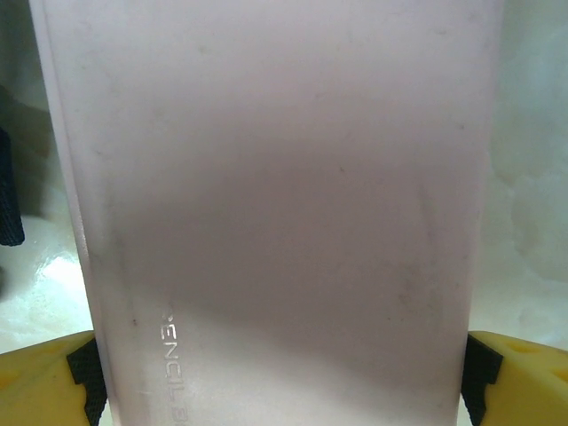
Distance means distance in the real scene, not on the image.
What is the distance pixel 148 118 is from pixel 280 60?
2.6 cm

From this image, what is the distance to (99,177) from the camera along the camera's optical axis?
2.61 inches

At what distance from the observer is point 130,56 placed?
0.06m

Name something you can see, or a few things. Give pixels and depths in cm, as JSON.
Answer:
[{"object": "box", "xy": [275, 177], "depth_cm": 6.8}]

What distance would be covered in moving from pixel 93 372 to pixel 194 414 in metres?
0.03

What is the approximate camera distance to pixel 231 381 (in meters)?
0.08

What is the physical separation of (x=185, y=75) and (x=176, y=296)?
4.4 cm

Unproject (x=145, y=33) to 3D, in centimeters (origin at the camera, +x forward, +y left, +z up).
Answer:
(6.1, 2.4, 3.2)

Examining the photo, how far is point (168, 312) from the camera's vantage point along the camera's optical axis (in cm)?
7.5

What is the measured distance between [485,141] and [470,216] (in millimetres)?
15

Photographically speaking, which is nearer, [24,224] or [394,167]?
[394,167]

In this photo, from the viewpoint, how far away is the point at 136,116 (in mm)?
64

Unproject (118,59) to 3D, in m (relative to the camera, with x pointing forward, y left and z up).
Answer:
(0.061, 0.029, 0.028)

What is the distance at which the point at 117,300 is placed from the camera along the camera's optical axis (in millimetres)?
74

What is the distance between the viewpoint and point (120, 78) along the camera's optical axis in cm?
6.2

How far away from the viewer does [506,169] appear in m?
0.10

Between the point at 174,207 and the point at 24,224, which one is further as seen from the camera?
the point at 24,224

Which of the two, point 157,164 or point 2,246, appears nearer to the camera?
point 157,164
